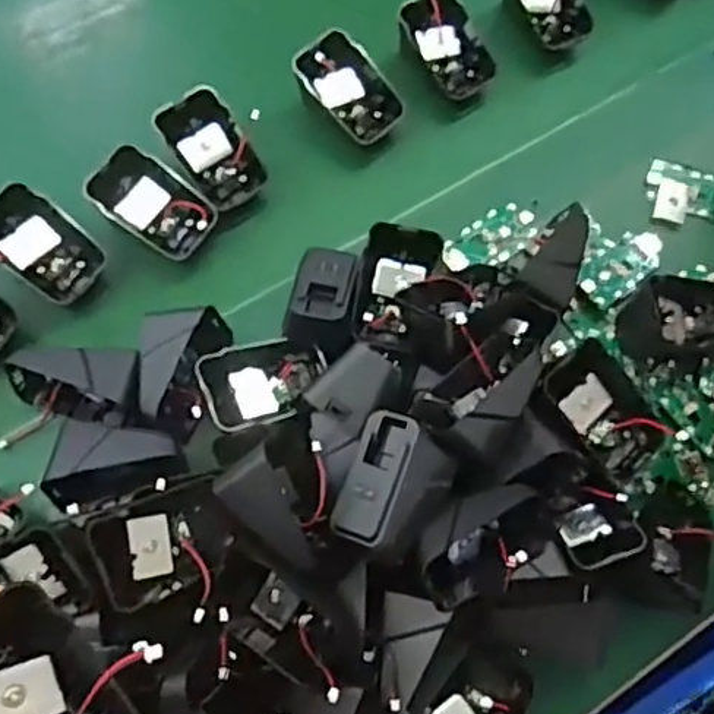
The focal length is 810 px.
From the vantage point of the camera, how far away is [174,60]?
699 millimetres

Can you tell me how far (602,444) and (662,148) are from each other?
236mm

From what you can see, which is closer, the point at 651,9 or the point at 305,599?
the point at 305,599

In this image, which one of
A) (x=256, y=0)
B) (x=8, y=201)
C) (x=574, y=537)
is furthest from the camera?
(x=256, y=0)

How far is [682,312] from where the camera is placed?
0.483m

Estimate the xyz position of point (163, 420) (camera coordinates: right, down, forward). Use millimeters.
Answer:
(-106, 36, 455)

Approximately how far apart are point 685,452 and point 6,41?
58.9 centimetres

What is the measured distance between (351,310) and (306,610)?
0.543 feet

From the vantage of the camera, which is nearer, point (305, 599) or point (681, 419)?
point (305, 599)

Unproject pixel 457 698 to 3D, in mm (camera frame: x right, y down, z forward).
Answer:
(52, 176, 405)

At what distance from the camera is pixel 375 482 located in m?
0.376

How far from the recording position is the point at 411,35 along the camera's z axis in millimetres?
544

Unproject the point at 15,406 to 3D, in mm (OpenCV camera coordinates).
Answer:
(-192, 29, 471)

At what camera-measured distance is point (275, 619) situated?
392 millimetres

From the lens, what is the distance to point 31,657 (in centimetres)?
26.2

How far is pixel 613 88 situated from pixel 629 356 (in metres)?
0.204

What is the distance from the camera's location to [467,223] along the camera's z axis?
1.679 feet

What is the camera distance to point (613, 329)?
0.485m

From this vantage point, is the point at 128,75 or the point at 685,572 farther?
the point at 128,75

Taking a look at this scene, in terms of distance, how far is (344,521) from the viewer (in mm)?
376

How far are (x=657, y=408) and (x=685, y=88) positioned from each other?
0.800ft

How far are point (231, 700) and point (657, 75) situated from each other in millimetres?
488

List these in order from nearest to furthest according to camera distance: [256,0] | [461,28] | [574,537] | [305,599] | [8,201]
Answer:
1. [305,599]
2. [574,537]
3. [8,201]
4. [461,28]
5. [256,0]
